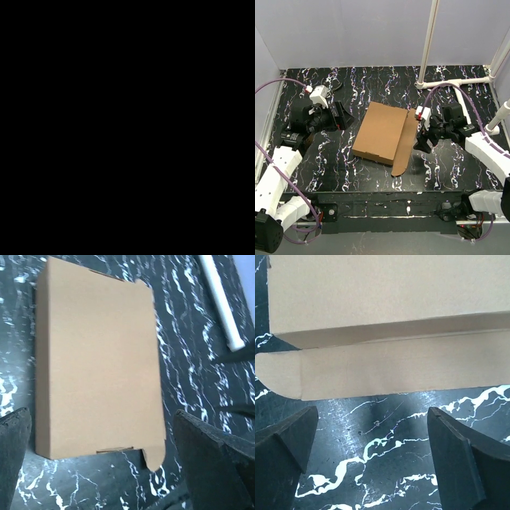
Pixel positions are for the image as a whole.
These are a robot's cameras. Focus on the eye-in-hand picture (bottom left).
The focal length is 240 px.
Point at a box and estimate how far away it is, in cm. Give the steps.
Position in the image: (99, 354)
Opposite edges: (100, 272), (100, 452)
Span in pixels = 452 − 272 = 180 px
True span ≈ 25.5 cm
Depth = focal length × true span ÷ span in pixels = 240 × 25.5 ÷ 180 = 34.0 cm
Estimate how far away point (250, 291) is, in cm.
70.7
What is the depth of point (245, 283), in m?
0.70
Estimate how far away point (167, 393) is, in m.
0.48
